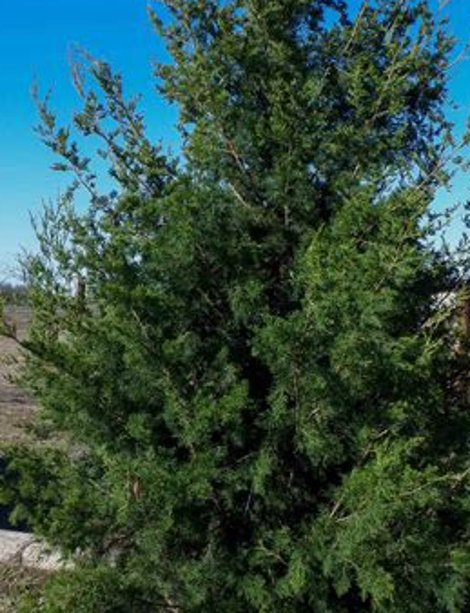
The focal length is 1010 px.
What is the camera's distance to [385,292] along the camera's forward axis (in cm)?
302

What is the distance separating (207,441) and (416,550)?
28.3 inches

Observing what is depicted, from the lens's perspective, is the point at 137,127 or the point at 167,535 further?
the point at 137,127

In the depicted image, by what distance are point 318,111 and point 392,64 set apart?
1.07 ft

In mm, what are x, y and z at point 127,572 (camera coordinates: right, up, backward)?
(-343, -852, -3243)

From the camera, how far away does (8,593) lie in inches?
194

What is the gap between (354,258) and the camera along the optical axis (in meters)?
3.13

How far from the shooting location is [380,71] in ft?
12.3

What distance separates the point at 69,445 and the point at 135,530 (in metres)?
0.48

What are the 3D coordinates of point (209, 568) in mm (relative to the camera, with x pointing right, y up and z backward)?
(-78, -809, -3111)

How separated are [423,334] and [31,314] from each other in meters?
1.37

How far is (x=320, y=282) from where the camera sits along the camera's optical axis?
3027 mm

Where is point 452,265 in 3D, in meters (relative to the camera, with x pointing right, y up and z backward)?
(0.83, 0.16, -3.86)

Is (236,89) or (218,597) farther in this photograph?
(236,89)

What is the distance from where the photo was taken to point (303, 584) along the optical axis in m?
2.99

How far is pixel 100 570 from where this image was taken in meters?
3.14

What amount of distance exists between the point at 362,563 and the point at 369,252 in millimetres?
924

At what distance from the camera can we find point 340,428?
318 centimetres

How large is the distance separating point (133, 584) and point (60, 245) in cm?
121

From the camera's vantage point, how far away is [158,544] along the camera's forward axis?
3121 millimetres

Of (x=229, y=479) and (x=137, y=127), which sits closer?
(x=229, y=479)
